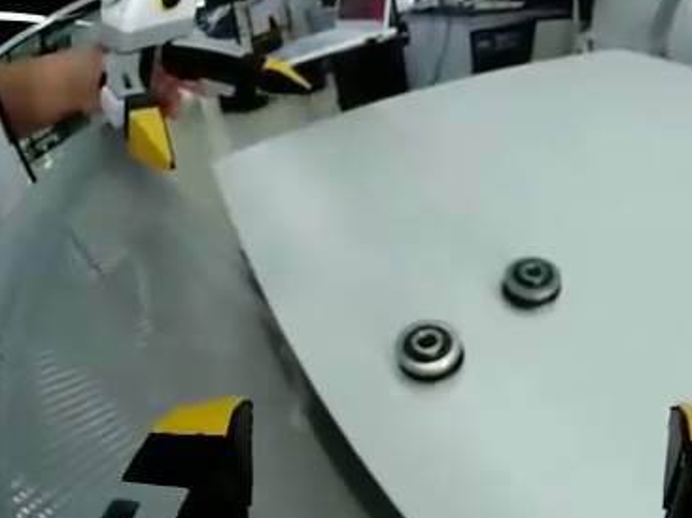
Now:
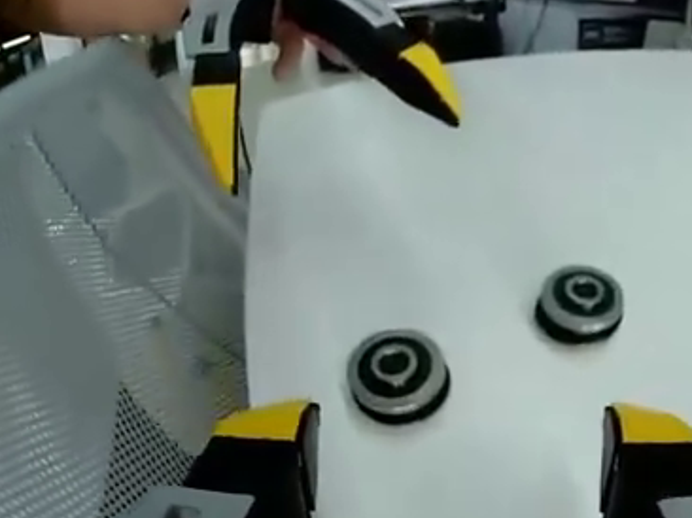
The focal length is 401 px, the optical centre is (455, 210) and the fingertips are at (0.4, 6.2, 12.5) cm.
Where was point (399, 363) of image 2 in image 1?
[430, 341]
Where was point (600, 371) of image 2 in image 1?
[553, 325]
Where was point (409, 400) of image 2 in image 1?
[443, 362]
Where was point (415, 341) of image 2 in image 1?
[438, 326]
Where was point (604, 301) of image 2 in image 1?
[546, 277]
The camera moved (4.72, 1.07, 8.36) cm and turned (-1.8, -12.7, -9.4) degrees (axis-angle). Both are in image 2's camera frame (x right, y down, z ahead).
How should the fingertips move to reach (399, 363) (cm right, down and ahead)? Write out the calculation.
Match in image 1: (430, 341)
Lens distortion: small
With the camera's turn undone = (430, 341) rotated by (1.8, 12.7, 9.4) degrees = (499, 329)
Parallax in x = 499 - 399 = 100 px
Pixels from centre = 499 - 455 = 44 px
Depth = (focal length * move right - pixels from centre * move ahead) / parallax = (401 * 4.72 - 44 * 8.36) / 100 = (1892.72 - 367.84) / 100 = 1524.88 / 100 = 15.2 cm
Right of the camera ≈ -2.2 cm
Down from the camera ≈ 6.2 cm
From the fingertips = (right, down, depth) - fingertips = (-2.2, 6.2, 15.2) - (0.4, 6.2, 12.5) = (-2.6, 0.0, 2.7) cm
Between the fingers? no
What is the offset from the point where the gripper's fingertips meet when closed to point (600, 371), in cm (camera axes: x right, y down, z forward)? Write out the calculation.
Match in image 1: (553, 325)
Lens distortion: too large to triangulate
Depth by eye ≈ 16.8 cm
Right of the camera ≈ 6.8 cm
Down from the camera ≈ 7.5 cm
From the fingertips = (right, down, depth) - fingertips = (6.8, 7.5, 16.8) - (0.4, 6.2, 12.5) = (6.4, 1.3, 4.3) cm
Between the fingers? no
